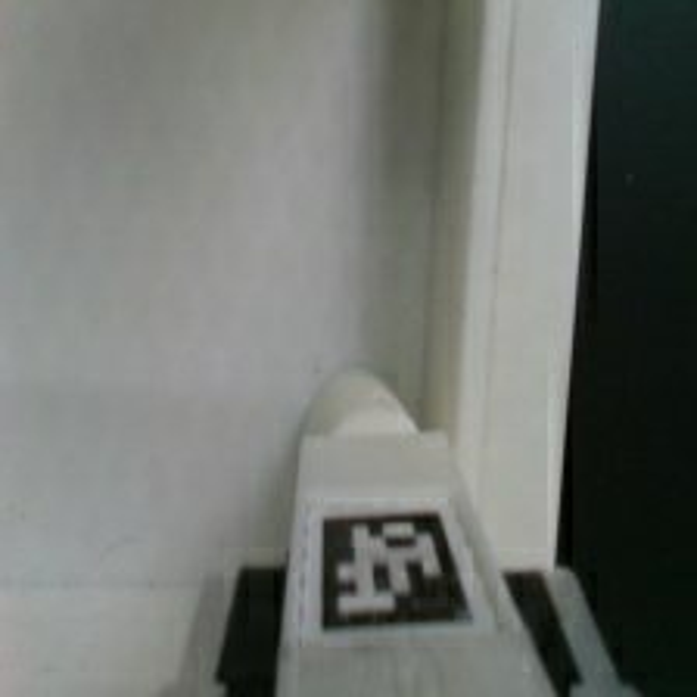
Question: please estimate depth for the tabletop at (188, 281)
(Unit: meters)
Answer: Maybe 0.129 metres.

Question: Tell me the distance from the viewpoint to the surface at (648, 278). (Unit: meters)
Answer: It's 0.152 metres away.

Question: By how much does the camera's distance to the surface at (396, 350) exceed its distance to the short white leg at (356, 406)? (Unit: meters)
Answer: Approximately 0.021 metres.

Question: Which sits in front relative to the camera, the surface at (564, 474) or the surface at (88, 393)?
Answer: The surface at (88, 393) is nearer the lens.

Question: The surface at (216, 415) from the short white leg at (356, 406), distance? (Unit: meters)
Answer: About 0.041 metres.

Question: How much is the distance from the tabletop at (188, 281) to the surface at (564, 474)? (Unit: meters)
Answer: Around 0.116 metres, point to point.

Question: dist the surface at (648, 278) to the surface at (418, 35)? (Unit: meters)
Answer: The distance is about 0.084 metres.

